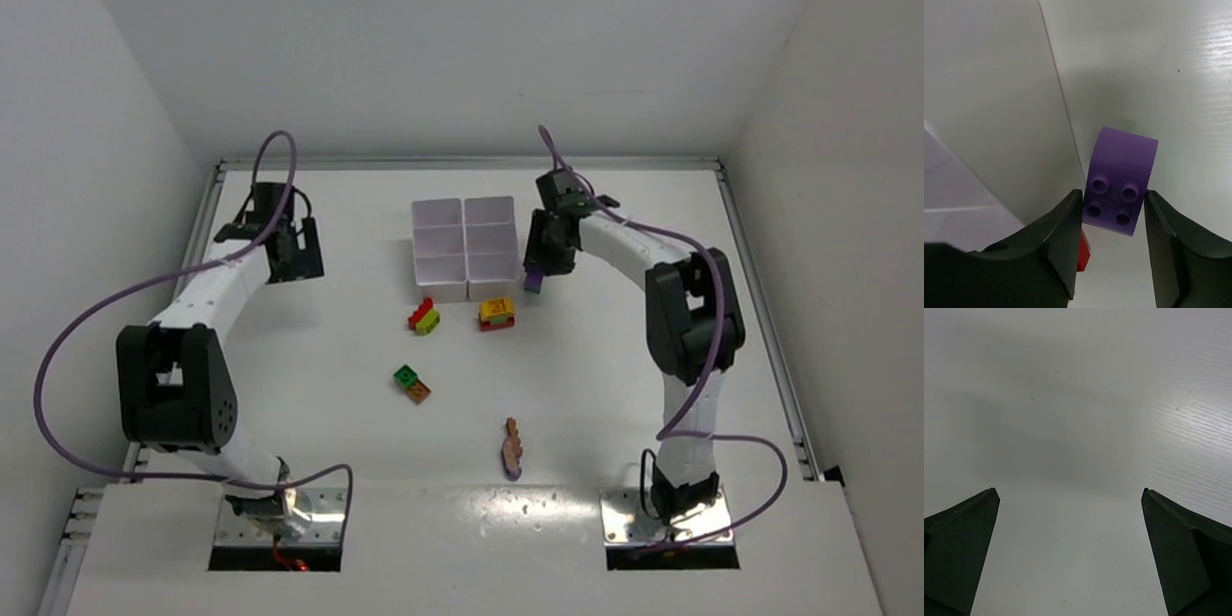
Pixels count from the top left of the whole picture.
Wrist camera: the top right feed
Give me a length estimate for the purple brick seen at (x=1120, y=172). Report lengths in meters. ~0.054 meters
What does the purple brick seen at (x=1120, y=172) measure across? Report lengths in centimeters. ~3.1 centimeters
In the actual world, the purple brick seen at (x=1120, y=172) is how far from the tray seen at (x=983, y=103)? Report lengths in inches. ~2.7 inches
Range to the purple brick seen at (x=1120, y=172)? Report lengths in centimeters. ~13.5 centimeters
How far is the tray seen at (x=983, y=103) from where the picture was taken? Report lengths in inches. ~4.3 inches
